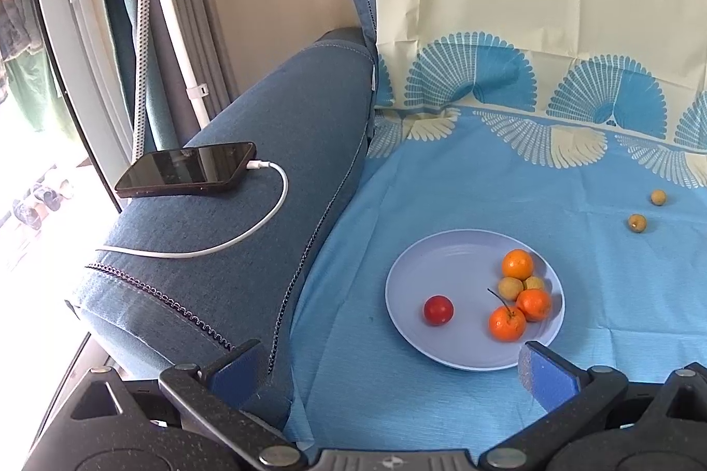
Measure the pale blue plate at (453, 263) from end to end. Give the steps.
True size ≈ 19.6 cm
Edges: (385, 300), (564, 300)
Apparent size = 564 − 385 = 179 px
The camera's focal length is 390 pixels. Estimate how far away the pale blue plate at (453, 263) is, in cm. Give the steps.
Depth = focal length × true size ÷ apparent size = 390 × 19.6 ÷ 179 = 42.7 cm
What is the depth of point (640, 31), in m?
0.550
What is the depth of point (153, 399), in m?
0.080
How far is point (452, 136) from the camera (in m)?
0.657
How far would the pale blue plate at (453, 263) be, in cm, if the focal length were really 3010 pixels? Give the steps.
Depth = focal length × true size ÷ apparent size = 3010 × 19.6 ÷ 179 = 329.6 cm
